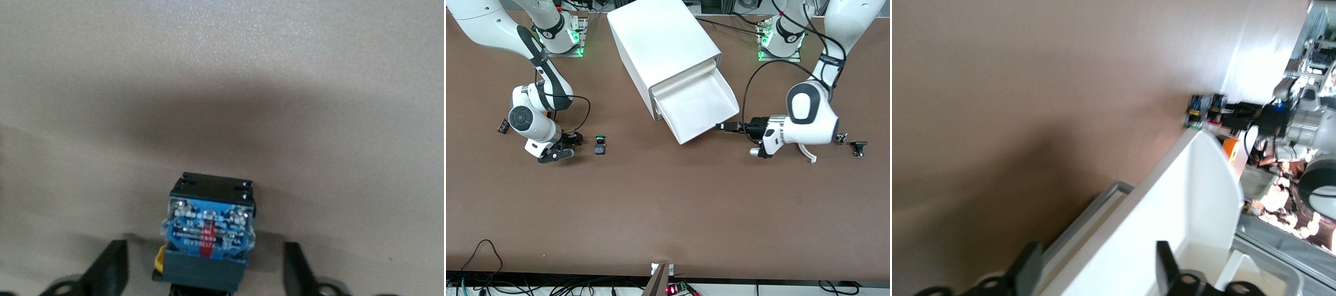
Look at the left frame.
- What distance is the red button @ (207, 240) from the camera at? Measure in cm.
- about 12 cm
